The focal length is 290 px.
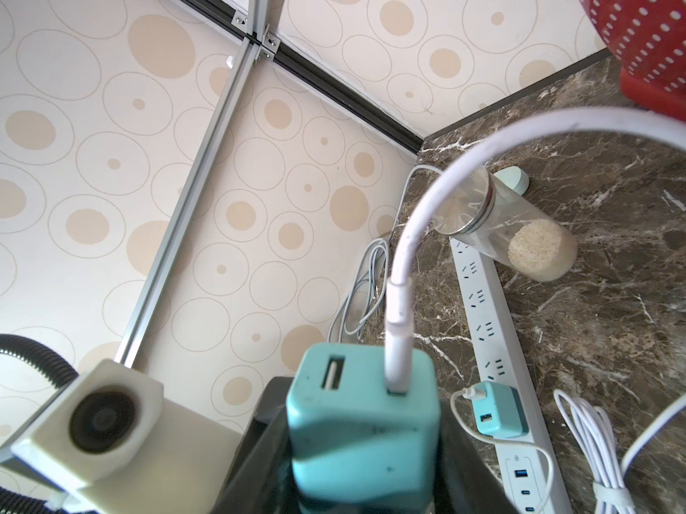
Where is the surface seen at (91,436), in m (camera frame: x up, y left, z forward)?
(-0.062, 0.093, 0.115)

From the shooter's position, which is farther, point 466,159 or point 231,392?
point 231,392

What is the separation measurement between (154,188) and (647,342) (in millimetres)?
725

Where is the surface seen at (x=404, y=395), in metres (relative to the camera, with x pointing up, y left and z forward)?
(-0.033, -0.016, 0.073)

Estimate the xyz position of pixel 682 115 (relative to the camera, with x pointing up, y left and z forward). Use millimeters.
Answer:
(116, -296, 228)

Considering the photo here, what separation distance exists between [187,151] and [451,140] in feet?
1.731

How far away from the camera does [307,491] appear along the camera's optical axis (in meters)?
0.079

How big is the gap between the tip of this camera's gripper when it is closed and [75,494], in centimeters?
10.6

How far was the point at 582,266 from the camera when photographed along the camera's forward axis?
0.946 feet

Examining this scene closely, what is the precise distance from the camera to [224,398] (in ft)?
2.091

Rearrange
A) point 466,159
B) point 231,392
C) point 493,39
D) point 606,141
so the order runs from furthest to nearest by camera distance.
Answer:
1. point 231,392
2. point 493,39
3. point 606,141
4. point 466,159

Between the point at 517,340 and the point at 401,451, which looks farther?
the point at 517,340

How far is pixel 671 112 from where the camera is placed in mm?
238

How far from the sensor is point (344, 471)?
0.075 meters

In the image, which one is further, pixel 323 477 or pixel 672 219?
pixel 672 219

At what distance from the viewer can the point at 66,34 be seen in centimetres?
51.6

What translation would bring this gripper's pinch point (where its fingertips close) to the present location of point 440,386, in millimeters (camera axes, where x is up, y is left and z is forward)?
(-125, -135, 314)

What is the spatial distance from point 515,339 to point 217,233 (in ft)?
1.831

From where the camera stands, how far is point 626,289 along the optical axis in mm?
249

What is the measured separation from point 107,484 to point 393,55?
2.084 feet

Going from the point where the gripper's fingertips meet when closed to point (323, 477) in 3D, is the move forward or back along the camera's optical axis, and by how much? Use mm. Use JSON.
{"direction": "back", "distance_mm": 18}

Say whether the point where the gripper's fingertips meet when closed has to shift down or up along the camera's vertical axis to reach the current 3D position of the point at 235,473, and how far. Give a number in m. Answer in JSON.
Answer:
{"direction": "down", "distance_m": 0.040}

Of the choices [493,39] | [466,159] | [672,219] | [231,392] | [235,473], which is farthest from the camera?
[231,392]

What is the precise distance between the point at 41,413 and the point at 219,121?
56.3 centimetres

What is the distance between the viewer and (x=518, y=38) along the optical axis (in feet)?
1.358

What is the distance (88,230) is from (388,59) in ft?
2.031

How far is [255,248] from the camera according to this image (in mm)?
641
